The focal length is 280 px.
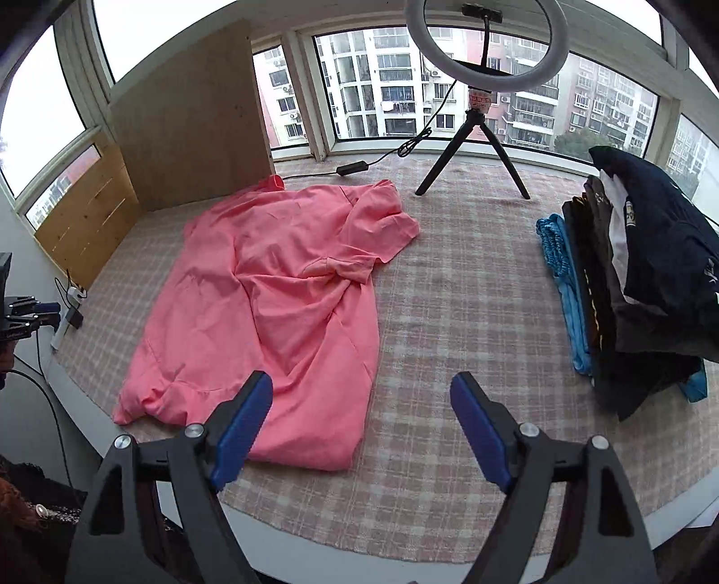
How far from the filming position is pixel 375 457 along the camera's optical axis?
0.231m

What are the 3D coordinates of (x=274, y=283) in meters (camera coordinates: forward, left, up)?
(0.367, 0.116, 0.023)

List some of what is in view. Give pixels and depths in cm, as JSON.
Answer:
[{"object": "pink T-shirt", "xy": [274, 306], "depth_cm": 35.0}, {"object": "tripod", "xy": [478, 117], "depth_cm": 34.2}]

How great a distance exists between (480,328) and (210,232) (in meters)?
0.504

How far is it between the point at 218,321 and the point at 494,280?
37.3 centimetres

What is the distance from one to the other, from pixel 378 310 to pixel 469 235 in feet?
0.599

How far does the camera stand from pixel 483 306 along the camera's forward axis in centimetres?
30.6

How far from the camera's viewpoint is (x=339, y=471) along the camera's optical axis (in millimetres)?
228

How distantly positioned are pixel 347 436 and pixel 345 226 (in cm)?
28.9

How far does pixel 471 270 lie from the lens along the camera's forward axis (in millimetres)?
338

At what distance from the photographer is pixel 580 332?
245mm

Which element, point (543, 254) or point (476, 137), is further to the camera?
point (476, 137)

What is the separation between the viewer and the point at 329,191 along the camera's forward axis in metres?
0.464

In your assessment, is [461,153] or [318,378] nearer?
[318,378]

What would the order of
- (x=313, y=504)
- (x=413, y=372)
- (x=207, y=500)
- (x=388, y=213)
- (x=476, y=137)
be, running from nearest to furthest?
(x=207, y=500)
(x=313, y=504)
(x=413, y=372)
(x=388, y=213)
(x=476, y=137)

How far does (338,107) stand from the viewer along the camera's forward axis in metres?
0.522

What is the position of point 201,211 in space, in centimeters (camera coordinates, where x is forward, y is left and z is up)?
(56.4, 38.0, 21.3)

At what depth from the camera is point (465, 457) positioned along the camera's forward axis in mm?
215
